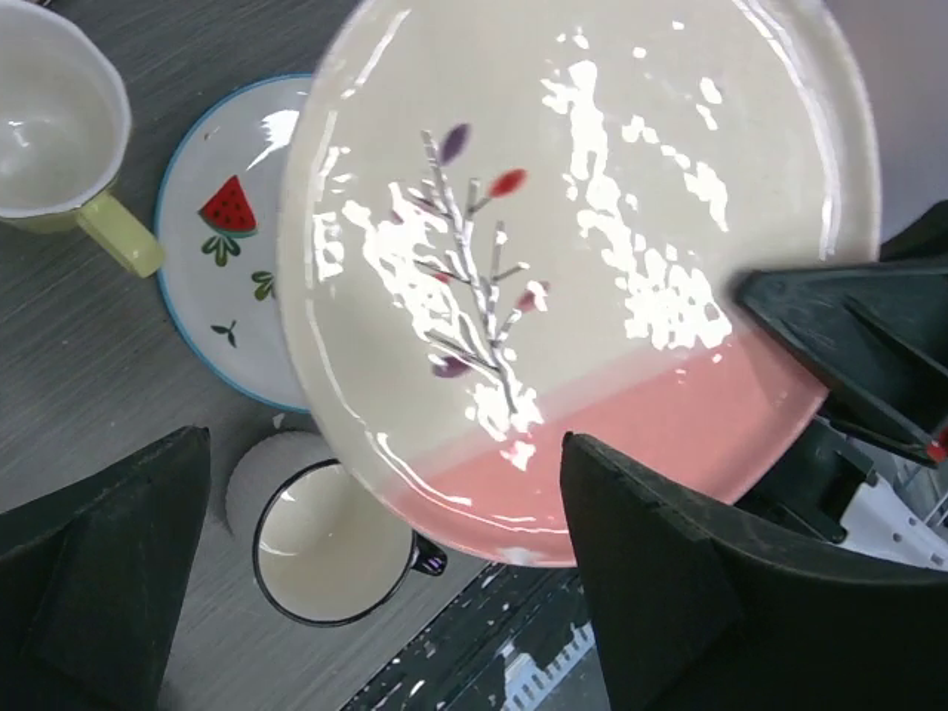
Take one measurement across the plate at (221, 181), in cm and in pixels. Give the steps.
True span ~ 16.8 cm
Edge pixels: (230, 383), (233, 93)
Span in pixels = sqrt((233 - 230)**2 + (383 - 93)**2) = 290 px
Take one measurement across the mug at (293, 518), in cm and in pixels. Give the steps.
True span ~ 11.6 cm
Edge pixels: (237, 465), (383, 602)
Span in pixels = sqrt((383 - 237)**2 + (602 - 465)**2) = 200 px
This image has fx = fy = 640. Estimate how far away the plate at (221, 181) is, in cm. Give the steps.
Distance from the camera = focal length * true span / span in pixels = 640 * 16.8 / 290 = 37.1 cm
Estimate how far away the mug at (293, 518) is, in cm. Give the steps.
Distance from the camera = focal length * true span / span in pixels = 640 * 11.6 / 200 = 37.1 cm
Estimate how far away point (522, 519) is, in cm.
21.4
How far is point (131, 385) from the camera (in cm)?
37.0
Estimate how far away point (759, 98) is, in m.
0.201
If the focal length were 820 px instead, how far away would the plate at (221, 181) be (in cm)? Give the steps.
Distance from the camera = focal length * true span / span in pixels = 820 * 16.8 / 290 = 47.5 cm
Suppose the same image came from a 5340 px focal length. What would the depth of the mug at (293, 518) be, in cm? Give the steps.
Distance from the camera = focal length * true span / span in pixels = 5340 * 11.6 / 200 = 309.7 cm
